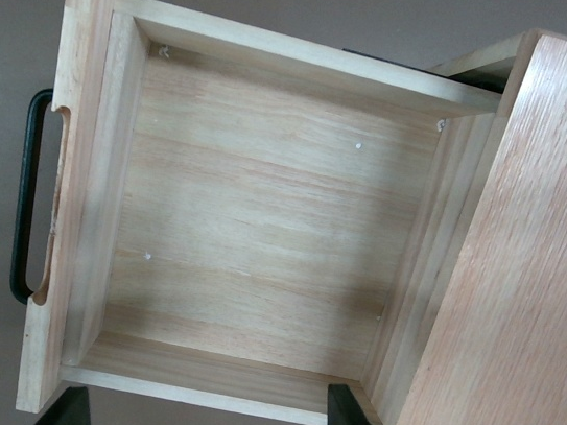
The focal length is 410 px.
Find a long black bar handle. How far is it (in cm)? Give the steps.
Position in the image: (27, 196)
Opposite edges: (19, 300), (40, 89)
Size in pixels = sqrt((40 - 19)**2 + (300 - 89)**2) = 212 px
Real size ~ 16.4 cm
Depth = focal length * real size / size in pixels = 410 * 16.4 / 212 = 31.7 cm
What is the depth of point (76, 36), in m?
0.237
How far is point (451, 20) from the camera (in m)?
0.531
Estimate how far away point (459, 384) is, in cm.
26.9
